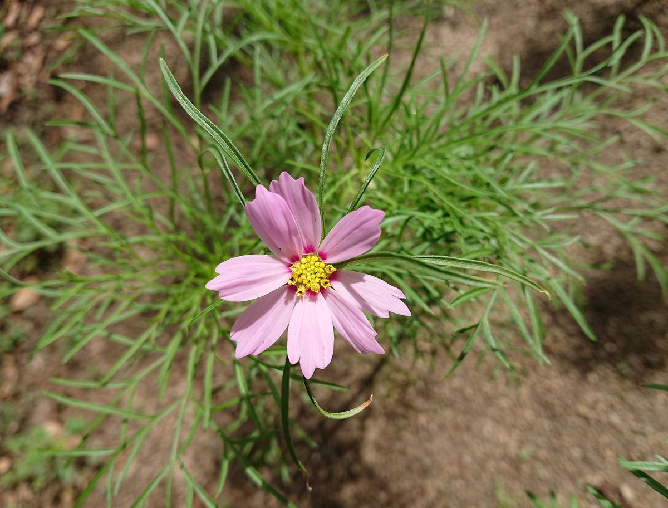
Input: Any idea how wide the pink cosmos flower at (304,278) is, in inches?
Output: Somewhere near 2 in.
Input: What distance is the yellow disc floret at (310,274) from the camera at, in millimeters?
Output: Roughly 150 mm from the viewpoint.
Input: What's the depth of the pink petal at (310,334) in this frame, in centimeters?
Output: About 15 cm.
